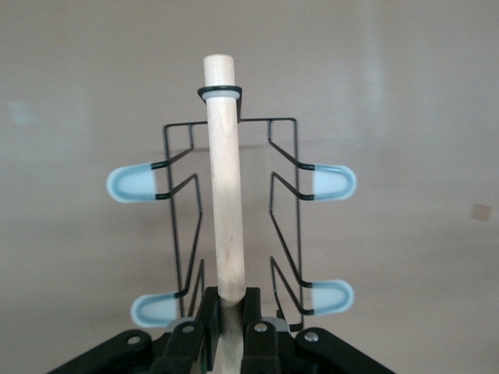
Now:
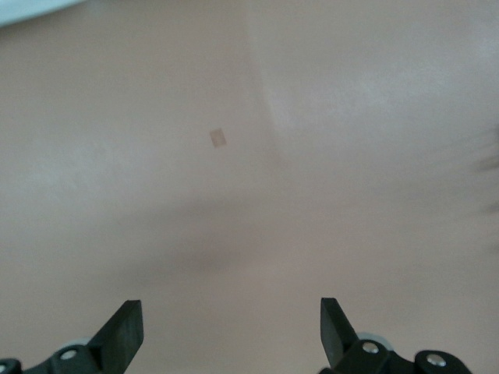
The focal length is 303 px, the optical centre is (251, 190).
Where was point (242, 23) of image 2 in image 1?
out of view
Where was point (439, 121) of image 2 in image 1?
[289, 143]
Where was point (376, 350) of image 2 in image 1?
on the gripper
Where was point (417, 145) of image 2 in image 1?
[262, 165]
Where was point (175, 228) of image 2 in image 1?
out of view
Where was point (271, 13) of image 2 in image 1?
out of view
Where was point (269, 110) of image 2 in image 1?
[95, 94]
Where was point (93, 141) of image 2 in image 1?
out of view
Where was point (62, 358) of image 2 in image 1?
on the gripper
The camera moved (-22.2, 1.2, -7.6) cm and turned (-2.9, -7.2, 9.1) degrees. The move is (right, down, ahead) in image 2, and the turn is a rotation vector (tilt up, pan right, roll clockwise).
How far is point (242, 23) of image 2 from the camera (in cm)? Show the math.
In image 1: out of view, so can't triangulate
Depth ≈ 51.2 cm
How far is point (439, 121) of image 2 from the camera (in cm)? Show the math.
In image 1: (289, 143)
Lens distortion: small
With the camera's turn undone = (289, 143) rotated by (2.9, 7.2, -9.1) degrees = (319, 117)
Parallax in x = 319 − 439 = -120 px
Pixels from centre = 319 − 251 = 68 px
Depth = (focal length × move right − pixels from centre × move ahead) / parallax = (303 × (-22.2) − 68 × (-7.6)) / (-120) = (-6726.6 − (-516.8)) / (-120) = -6209.8 / (-120) = 51.7 cm
